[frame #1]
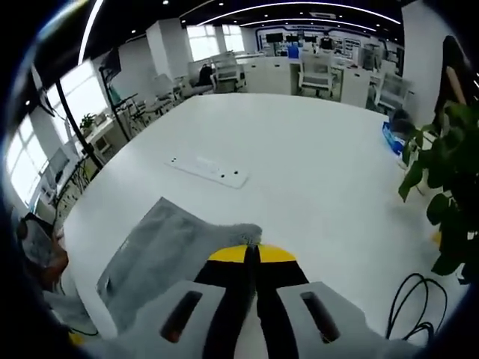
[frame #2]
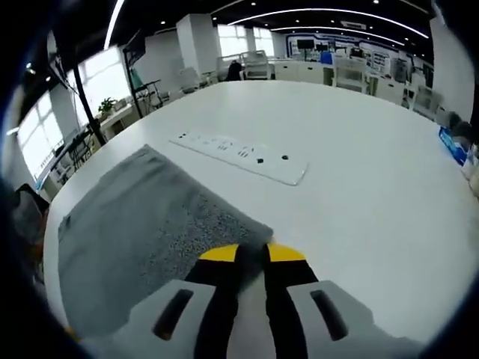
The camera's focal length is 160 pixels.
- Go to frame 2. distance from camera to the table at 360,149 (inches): 8
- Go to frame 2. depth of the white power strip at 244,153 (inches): 9
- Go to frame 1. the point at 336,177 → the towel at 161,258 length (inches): 16
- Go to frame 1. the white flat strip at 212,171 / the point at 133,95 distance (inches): 71
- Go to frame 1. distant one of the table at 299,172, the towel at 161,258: table
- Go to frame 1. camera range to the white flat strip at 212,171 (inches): 16
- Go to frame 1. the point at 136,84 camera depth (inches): 122
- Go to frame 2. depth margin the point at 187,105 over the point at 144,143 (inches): 8
